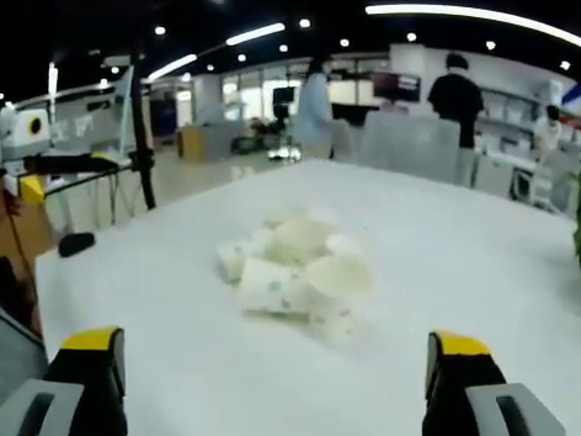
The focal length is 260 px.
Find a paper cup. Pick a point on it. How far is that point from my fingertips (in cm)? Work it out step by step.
Where the fingertips would meet: at (293, 325), depth ≈ 12.8 cm
Paper cup: at (272, 287), depth ≈ 29.2 cm
Ahead = object depth - fingertip depth = 29.2 - 12.8 = 16.4 cm
Right of the fingertips ≈ -1.0 cm
Down from the fingertips ≈ 2.4 cm
Straight-line distance = √(ahead² + right² + down²) = √(16.4² + (-1.0)² + 2.4²) = 16.6 cm
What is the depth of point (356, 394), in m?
0.201
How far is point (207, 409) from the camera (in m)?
0.191
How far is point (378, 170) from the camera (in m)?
1.056
